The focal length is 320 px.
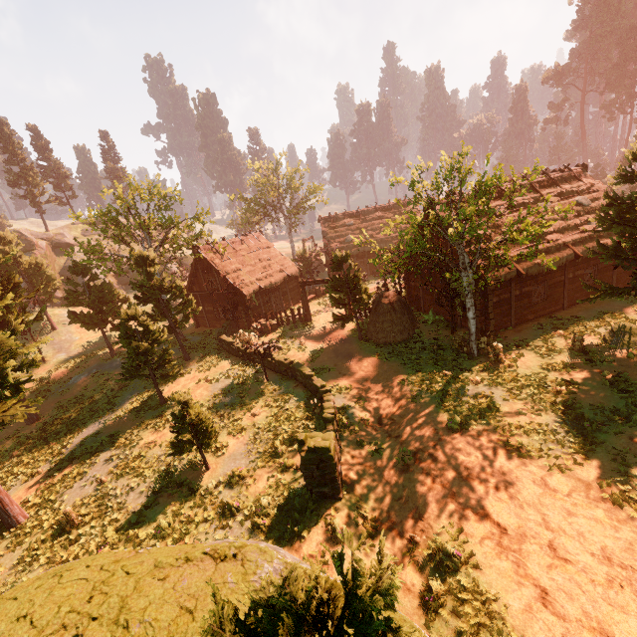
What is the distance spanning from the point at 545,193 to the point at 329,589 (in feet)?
82.2

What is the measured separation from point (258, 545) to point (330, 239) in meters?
37.4

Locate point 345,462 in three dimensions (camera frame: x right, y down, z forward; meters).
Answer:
(1.03, 5.43, 12.02)

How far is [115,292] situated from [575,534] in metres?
39.4

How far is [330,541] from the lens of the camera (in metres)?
9.04

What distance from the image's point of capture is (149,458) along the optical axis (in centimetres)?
1477

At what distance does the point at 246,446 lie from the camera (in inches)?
555

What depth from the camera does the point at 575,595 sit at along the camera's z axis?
6898mm

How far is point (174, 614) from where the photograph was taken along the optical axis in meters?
4.04

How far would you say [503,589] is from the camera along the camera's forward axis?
24.0ft

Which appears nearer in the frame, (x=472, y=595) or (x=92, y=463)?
(x=472, y=595)

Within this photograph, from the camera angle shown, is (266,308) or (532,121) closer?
(266,308)

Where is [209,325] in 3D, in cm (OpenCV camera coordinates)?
(-1097, 75, 3206)

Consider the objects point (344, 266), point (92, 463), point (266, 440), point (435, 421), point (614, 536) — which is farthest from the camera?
point (344, 266)

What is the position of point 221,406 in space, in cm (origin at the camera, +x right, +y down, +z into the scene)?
(-541, 491, 1777)

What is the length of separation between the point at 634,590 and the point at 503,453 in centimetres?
435

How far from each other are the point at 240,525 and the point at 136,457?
7351 millimetres

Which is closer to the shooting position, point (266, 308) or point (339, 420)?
point (339, 420)

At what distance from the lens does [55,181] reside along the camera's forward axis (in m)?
59.1

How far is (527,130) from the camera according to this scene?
255ft

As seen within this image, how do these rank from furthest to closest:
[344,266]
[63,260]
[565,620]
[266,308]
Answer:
[63,260] > [344,266] > [266,308] > [565,620]

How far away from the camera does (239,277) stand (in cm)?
2848

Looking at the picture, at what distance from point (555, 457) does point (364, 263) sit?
3137 centimetres
